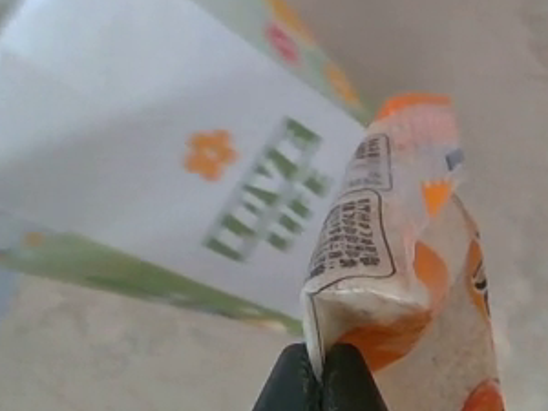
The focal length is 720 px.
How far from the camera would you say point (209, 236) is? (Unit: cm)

Close to 33.2 cm.

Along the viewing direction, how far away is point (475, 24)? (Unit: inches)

The camera is 17.8 in from point (475, 24).

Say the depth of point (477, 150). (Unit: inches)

16.7 in, roughly.

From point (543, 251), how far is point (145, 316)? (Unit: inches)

Straight line: 12.4 in.

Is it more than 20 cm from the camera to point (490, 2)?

Yes

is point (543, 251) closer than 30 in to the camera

Yes

